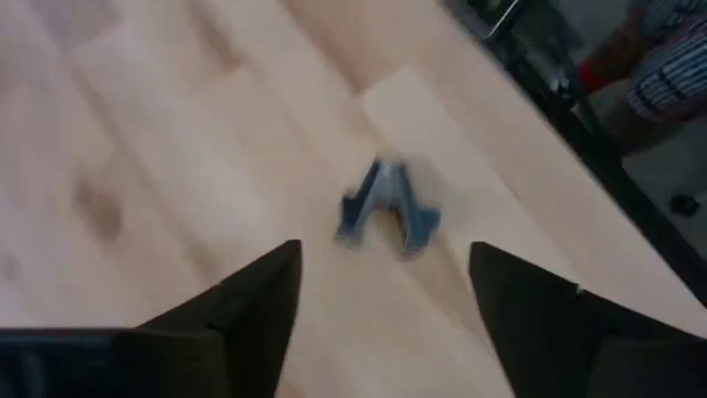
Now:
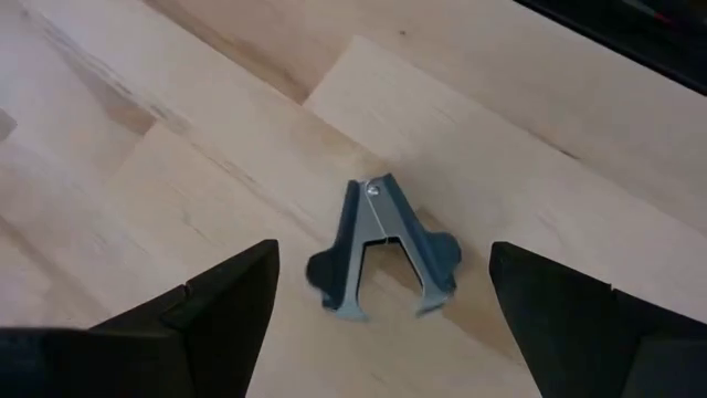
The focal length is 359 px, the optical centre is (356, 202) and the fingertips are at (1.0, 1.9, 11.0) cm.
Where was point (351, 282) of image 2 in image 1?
[359, 223]
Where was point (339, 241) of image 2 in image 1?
[359, 195]
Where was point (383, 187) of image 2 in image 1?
[398, 170]
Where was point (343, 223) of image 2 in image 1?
[363, 184]
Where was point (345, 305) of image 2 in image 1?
[351, 236]
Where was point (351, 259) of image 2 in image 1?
[363, 209]
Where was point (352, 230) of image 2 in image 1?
[368, 192]
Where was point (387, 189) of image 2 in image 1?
[399, 173]
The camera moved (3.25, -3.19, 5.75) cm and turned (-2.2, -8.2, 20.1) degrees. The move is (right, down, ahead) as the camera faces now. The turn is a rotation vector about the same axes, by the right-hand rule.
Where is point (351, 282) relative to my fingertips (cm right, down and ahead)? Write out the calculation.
Match in image 1: (359, 223)
Lens distortion: small
With the camera's turn undone = (359, 223) rotated by (2.2, 8.2, -20.1) degrees = (414, 198)
Disparity in y = 198 - 282 = -84 px
Pixels from centre = 198 - 202 = -4 px
Depth = (focal length * move down - pixels from centre * move ahead) / disparity = (359 * (-3.19) - (-4) * 5.75) / (-84) = (-1145.21 - (-23)) / (-84) = -1122.21 / (-84) = 13.4 cm
Right of the camera = (x - centre x) * depth / focal length = (351 - 356) * 13.4 / 359 = -0.2 cm
Down from the camera = (y - centre y) * depth / focal length = (282 - 202) * 13.4 / 359 = 3.0 cm
Offset = (right, down, depth) - fingertips = (-0.2, 3.0, 13.4) - (1.0, 1.9, 11.0) = (-1.2, 1.1, 2.4) cm
Between the fingers? no
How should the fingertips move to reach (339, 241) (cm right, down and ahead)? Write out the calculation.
Match in image 1: (359, 195)
Lens distortion: small
With the camera's turn undone = (359, 195) rotated by (2.2, 8.2, -20.1) degrees = (405, 172)
Disparity in y = 172 - 241 = -69 px
Pixels from centre = 172 - 202 = -30 px
Depth = (focal length * move down - pixels from centre * move ahead) / disparity = (359 * (-3.19) - (-30) * 5.75) / (-69) = (-1145.21 - (-172.5)) / (-69) = -972.71 / (-69) = 14.1 cm
Right of the camera = (x - centre x) * depth / focal length = (339 - 356) * 14.1 / 359 = -0.7 cm
Down from the camera = (y - centre y) * depth / focal length = (241 - 202) * 14.1 / 359 = 1.5 cm
Offset = (right, down, depth) - fingertips = (-0.7, 1.5, 14.1) - (1.0, 1.9, 11.0) = (-1.7, -0.4, 3.1) cm
Between the fingers? no
